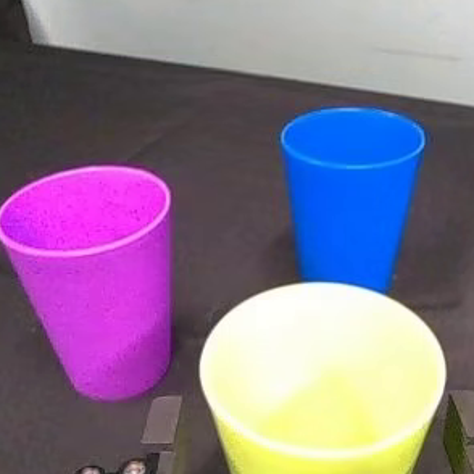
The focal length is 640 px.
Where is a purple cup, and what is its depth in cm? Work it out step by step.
Location: (84, 232)
Edge pixels: (82, 168), (82, 394)
Apparent size = 394 - 168 = 226 px
True size ~ 9.3 cm
Depth = focal length * true size / apparent size = 640 * 9.3 / 226 = 26.3 cm
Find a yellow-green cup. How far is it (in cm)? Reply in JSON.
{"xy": [321, 373], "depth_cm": 19.1}
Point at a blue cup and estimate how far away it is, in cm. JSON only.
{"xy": [350, 152], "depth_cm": 31.6}
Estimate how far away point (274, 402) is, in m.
0.188
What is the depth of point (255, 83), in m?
0.569
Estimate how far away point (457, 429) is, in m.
0.170
